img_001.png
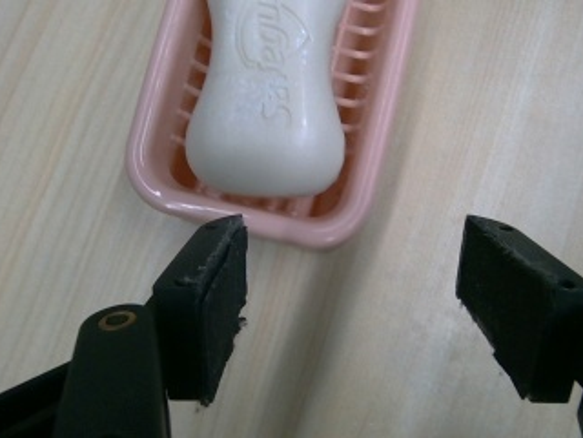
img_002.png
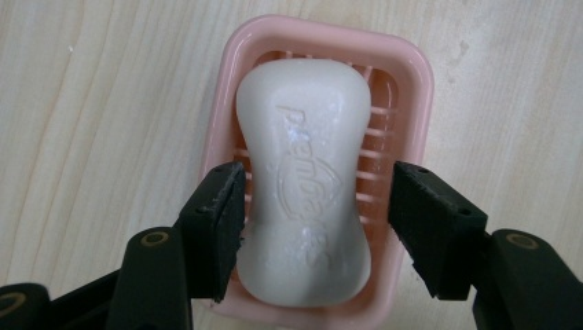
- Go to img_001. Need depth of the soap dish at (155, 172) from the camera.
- 13.7 cm
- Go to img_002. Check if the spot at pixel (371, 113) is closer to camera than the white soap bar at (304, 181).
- no
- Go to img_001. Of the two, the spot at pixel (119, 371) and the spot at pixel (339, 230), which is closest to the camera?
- the spot at pixel (119, 371)
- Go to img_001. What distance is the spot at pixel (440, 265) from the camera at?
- 15.8 cm
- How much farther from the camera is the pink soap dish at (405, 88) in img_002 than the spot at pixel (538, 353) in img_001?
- 5.3 cm
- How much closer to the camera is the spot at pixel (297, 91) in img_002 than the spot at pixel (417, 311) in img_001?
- 5.5 cm
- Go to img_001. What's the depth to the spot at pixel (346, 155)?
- 13.8 cm
